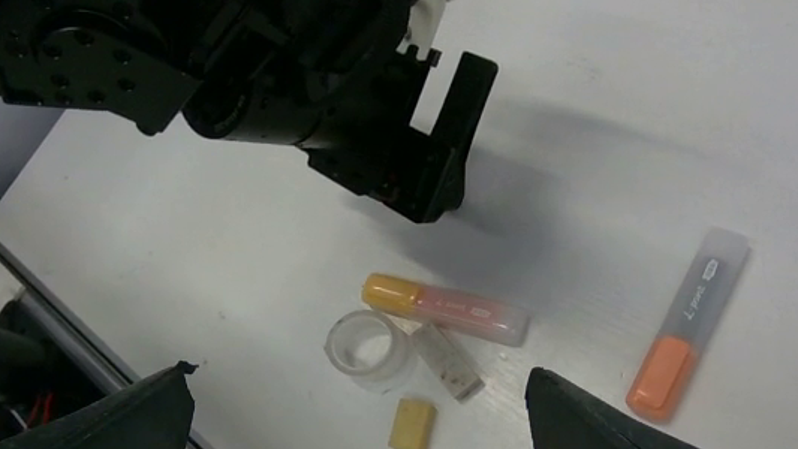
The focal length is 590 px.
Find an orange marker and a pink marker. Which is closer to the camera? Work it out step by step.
Orange marker: at (701, 300), depth ≈ 32.5 cm
Pink marker: at (481, 318), depth ≈ 37.8 cm
Depths: 32.5 < 37.8
Closer to the camera: orange marker
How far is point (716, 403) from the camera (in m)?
0.32
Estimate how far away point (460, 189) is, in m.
0.40
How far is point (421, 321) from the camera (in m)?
0.40
